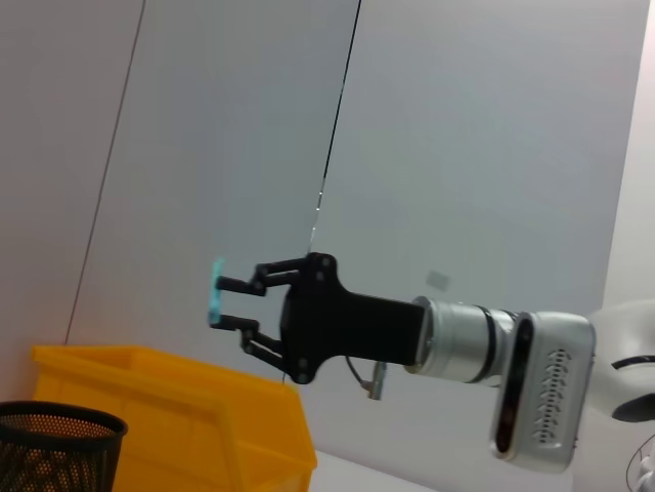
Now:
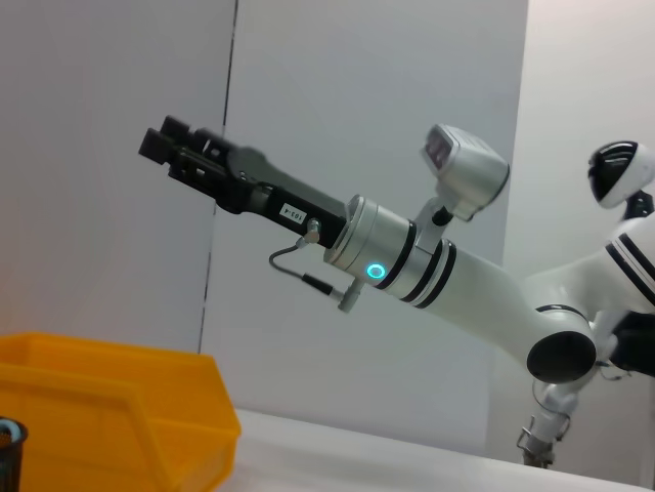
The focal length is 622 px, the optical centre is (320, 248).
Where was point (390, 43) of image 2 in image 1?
[497, 104]
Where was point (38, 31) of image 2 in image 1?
[175, 76]
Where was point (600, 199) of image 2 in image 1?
out of view
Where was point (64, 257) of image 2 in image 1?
[173, 280]
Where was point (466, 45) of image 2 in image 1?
[575, 109]
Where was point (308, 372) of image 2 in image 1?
[388, 421]
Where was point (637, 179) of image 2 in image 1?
out of view
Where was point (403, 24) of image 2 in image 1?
[512, 86]
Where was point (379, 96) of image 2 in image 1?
[482, 154]
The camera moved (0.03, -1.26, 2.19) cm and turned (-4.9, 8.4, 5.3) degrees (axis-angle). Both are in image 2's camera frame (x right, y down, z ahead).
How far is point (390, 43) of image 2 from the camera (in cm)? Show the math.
In image 1: (497, 104)
Lens distortion: small
Corrected for the turn = (497, 104) rotated by (4.9, -8.4, -5.3) degrees = (389, 40)
Parallax in y = 40 − 43 = -3 px, too small to triangulate
Depth ≈ 84.7 cm
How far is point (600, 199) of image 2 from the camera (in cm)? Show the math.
In image 1: out of view, so can't triangulate
Depth ≈ 195.9 cm
